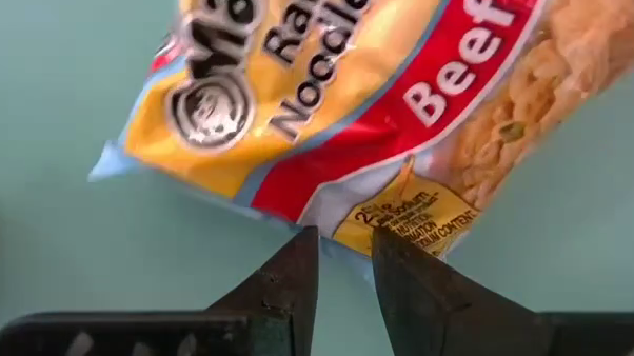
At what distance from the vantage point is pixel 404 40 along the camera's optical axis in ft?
0.284

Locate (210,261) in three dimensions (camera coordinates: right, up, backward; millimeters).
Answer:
(-44, -34, -139)

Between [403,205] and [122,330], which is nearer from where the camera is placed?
[122,330]

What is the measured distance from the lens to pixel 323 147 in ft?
0.317

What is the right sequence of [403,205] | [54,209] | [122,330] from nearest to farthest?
1. [122,330]
2. [403,205]
3. [54,209]

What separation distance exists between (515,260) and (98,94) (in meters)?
0.180

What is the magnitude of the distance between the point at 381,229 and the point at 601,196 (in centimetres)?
11.0

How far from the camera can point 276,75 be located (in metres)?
0.092

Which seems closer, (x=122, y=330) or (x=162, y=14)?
(x=122, y=330)

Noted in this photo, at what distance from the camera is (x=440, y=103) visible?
9.1 cm

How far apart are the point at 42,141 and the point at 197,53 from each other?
8.0cm

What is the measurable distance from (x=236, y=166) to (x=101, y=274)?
86 mm

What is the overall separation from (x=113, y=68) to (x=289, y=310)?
0.111 meters

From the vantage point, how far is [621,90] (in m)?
0.134

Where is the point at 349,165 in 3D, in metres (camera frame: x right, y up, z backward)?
(0.009, 0.003, -0.099)

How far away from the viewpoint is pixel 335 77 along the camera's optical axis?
9.2 centimetres

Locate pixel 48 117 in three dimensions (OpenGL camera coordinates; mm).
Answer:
(-98, 22, -122)

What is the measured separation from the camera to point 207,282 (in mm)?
140

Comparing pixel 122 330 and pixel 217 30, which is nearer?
pixel 122 330

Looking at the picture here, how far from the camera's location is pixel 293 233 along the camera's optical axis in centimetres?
13.9

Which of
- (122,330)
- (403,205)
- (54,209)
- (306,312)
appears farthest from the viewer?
(54,209)

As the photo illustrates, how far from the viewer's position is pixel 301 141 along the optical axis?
95 mm

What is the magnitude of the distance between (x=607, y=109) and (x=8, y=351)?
0.606ft
